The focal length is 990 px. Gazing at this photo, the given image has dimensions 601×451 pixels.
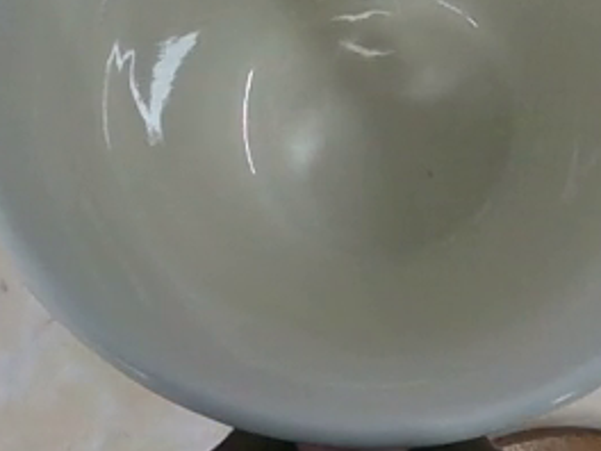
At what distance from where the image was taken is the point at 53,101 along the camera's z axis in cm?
10.6

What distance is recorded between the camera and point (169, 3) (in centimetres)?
12.4

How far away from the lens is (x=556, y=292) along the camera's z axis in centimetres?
10.7

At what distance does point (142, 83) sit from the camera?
12.3 cm

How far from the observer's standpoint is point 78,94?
0.362 feet

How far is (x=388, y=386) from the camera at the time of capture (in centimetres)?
9.9

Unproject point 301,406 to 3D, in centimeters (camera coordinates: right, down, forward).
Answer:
(0.0, 1.7, 9.1)

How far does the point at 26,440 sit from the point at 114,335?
19.2cm

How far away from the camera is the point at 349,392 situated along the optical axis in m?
0.096

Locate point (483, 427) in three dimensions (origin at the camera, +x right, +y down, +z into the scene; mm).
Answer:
(17, 18, 88)

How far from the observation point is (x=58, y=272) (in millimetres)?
93

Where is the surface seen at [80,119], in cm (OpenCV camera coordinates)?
(-2.4, -1.2, 11.0)

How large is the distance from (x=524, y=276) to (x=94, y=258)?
0.051 m

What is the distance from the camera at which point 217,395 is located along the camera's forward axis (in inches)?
3.54
